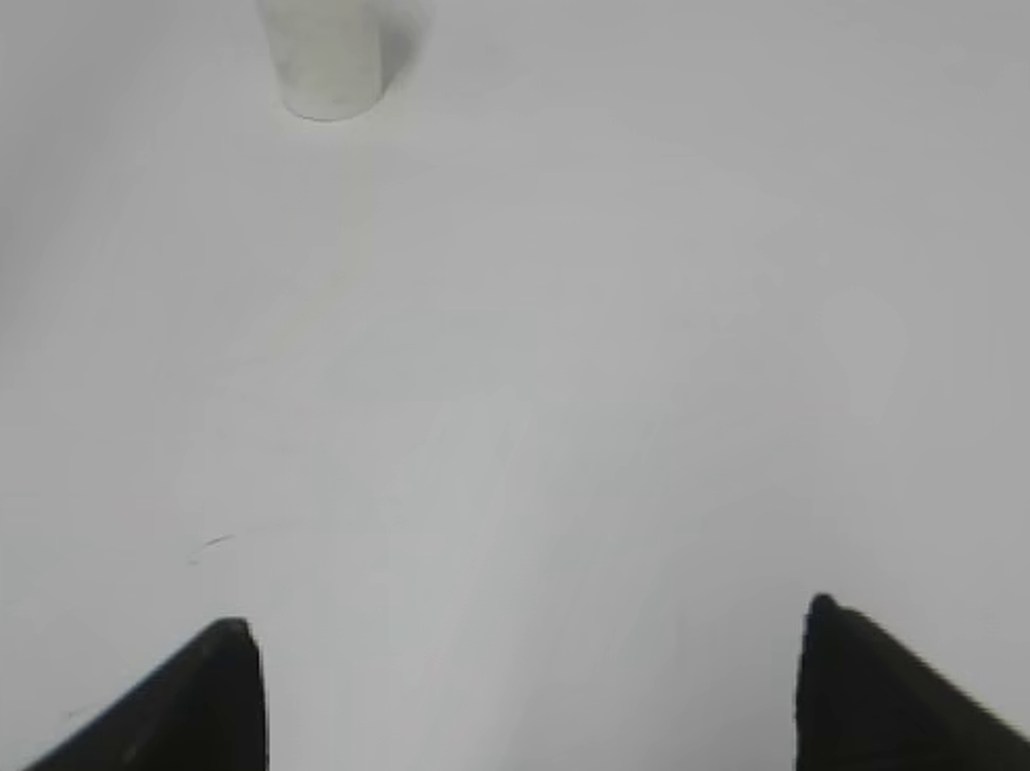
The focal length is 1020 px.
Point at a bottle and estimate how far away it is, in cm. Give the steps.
Location: (320, 40)
Opposite edges: (274, 60), (381, 60)
Size in the image = 381 - 274 = 107 px
True size: about 5.3 cm
Distance = focal length * true size / size in the image = 1020 * 5.3 / 107 = 50.5 cm
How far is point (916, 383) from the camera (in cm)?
42.8
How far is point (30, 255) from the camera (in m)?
0.464
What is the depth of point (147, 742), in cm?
8.9
